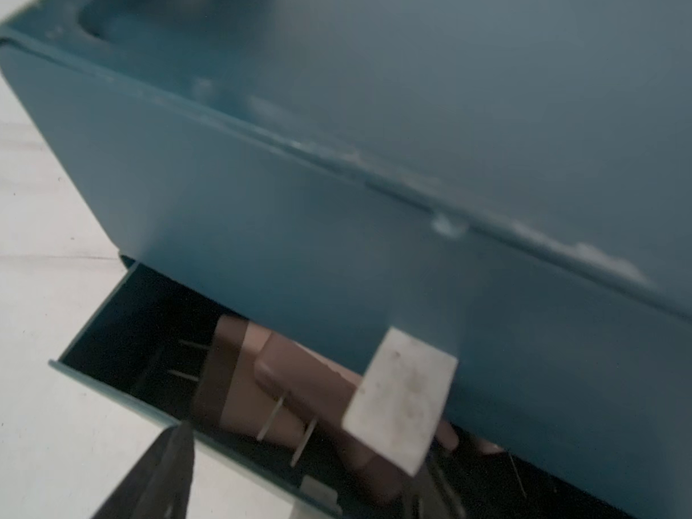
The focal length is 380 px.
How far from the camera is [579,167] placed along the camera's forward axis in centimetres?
7.0

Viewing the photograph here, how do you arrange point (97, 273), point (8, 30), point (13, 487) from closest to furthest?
1. point (8, 30)
2. point (13, 487)
3. point (97, 273)

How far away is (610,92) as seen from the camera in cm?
7.9

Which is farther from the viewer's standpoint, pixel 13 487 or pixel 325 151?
pixel 13 487

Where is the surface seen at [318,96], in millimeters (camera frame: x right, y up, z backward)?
(-5, 27, -66)

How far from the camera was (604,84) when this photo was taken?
8.0cm

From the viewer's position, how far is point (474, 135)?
69 mm

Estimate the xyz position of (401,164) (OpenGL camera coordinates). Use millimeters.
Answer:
(8, 14, -62)

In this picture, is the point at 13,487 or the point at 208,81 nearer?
the point at 208,81

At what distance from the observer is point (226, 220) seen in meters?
0.080

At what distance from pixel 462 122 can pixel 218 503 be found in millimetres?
234

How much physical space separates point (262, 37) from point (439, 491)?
90 millimetres

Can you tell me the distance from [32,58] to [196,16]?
0.100 ft

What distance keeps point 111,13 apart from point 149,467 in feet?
0.270

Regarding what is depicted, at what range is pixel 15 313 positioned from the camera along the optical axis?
9.36 inches

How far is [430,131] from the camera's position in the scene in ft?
0.222

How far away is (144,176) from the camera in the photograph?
7.6cm

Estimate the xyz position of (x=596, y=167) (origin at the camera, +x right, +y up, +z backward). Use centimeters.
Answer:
(4.2, 1.5, -7.1)

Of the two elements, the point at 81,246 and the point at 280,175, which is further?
the point at 81,246

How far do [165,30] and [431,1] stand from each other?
0.188 ft

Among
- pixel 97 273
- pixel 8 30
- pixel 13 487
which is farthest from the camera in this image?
pixel 97 273

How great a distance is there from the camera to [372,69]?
0.072 m
